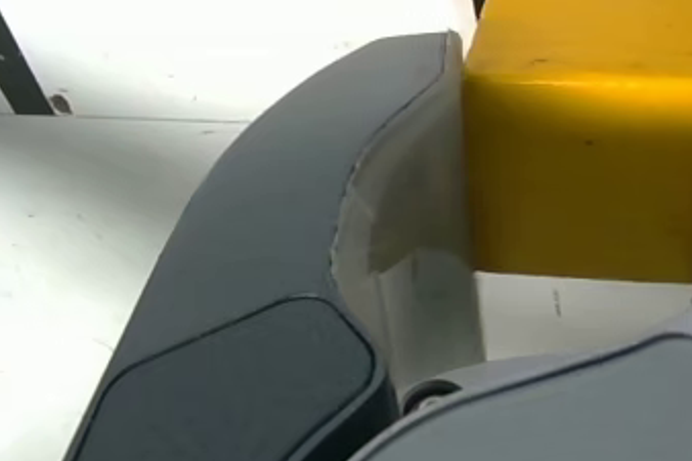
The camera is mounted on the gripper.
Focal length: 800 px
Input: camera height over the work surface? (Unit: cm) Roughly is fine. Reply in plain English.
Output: It's 19 centimetres up.
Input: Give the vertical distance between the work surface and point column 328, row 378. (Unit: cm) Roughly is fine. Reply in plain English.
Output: It's 15 centimetres up.
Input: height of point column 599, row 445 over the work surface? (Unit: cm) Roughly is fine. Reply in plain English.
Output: Its height is 15 centimetres.
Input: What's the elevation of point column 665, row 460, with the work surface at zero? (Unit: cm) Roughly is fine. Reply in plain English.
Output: It's 15 centimetres up.
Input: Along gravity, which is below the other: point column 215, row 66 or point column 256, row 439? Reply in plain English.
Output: It's point column 215, row 66.
